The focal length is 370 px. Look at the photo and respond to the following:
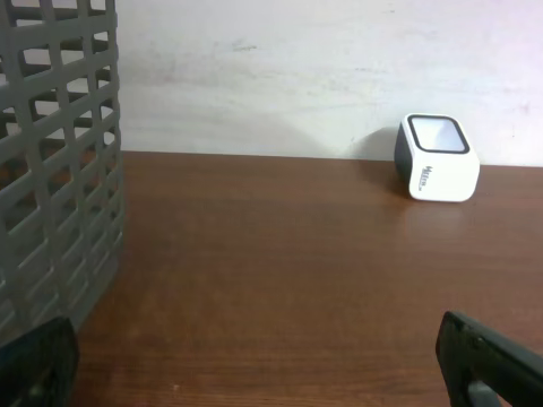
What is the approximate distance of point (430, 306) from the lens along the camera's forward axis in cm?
34.1

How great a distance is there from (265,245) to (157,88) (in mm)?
331

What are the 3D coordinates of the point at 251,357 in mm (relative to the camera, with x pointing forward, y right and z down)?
(285, -16, 120)

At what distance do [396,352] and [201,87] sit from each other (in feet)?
1.516

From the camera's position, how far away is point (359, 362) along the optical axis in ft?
0.940

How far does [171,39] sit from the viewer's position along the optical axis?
1.768 ft

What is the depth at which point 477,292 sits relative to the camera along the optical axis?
1.189 feet

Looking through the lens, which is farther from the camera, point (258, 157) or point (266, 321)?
point (258, 157)

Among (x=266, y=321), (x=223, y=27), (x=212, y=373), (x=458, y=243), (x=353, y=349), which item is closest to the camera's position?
(x=212, y=373)

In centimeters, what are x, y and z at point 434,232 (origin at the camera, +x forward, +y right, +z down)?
(45.0, 19.7, 3.5)

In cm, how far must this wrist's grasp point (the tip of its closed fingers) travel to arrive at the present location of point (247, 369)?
20.4

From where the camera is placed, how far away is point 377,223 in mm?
462

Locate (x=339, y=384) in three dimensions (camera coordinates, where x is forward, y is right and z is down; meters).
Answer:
(0.269, 0.050, 0.133)

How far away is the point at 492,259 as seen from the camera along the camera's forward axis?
0.408 m

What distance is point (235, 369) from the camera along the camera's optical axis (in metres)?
0.276

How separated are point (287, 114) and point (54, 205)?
43.1cm

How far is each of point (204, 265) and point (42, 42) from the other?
0.814ft

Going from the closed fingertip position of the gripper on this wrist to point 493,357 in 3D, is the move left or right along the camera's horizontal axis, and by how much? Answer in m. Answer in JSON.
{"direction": "right", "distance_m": 0.049}

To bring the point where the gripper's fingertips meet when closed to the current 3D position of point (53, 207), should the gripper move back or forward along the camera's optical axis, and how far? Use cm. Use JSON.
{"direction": "forward", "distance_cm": 12.8}

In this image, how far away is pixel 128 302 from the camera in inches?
12.91

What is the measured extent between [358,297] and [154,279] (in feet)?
0.645

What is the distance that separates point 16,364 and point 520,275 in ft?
1.463

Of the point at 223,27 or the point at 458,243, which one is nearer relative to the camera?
the point at 458,243

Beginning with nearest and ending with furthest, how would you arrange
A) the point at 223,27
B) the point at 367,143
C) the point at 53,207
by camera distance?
the point at 53,207
the point at 223,27
the point at 367,143

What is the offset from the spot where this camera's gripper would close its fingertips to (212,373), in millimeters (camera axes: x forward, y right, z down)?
(176, -40, 93)

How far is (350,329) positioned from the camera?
314 millimetres

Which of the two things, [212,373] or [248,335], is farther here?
[248,335]
